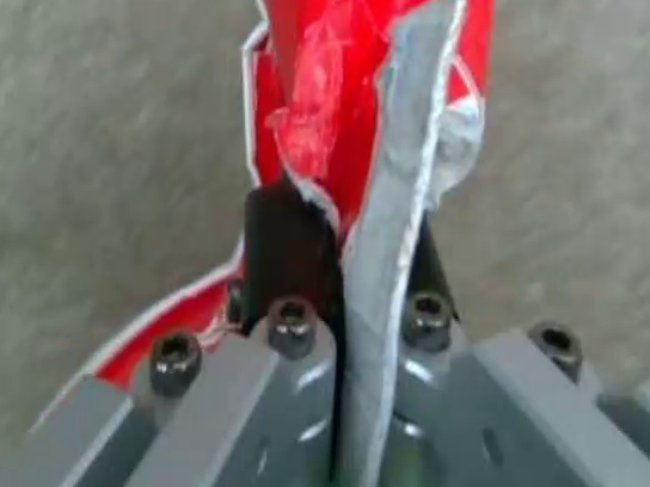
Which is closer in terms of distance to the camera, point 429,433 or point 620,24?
point 429,433

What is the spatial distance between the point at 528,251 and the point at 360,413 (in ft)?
0.342

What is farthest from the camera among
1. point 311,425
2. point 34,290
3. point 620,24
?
point 620,24

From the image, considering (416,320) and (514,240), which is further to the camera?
(514,240)

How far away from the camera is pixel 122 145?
0.574ft

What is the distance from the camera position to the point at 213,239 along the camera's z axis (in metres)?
0.176

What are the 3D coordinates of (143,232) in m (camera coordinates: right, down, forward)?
(-0.055, -0.002, 0.172)

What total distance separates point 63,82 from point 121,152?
0.026 meters

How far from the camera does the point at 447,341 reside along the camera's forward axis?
3.98 inches

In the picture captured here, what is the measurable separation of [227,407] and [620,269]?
159mm

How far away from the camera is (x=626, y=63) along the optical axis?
0.675ft

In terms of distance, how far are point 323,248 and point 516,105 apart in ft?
0.355

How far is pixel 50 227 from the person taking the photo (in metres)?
0.168

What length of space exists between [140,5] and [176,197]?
51 mm

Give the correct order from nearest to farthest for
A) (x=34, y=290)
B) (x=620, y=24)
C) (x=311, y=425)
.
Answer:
(x=311, y=425) < (x=34, y=290) < (x=620, y=24)

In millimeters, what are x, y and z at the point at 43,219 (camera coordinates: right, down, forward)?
(-85, -5, 168)

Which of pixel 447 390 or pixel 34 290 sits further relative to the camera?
pixel 34 290

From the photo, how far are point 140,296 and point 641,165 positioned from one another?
0.538ft

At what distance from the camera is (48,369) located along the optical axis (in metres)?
0.162

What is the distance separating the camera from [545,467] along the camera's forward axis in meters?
0.075

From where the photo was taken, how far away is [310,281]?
0.109m

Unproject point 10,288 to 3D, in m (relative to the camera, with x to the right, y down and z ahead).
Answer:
(-0.092, 0.010, 0.164)

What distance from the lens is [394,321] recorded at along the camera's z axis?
0.336 feet
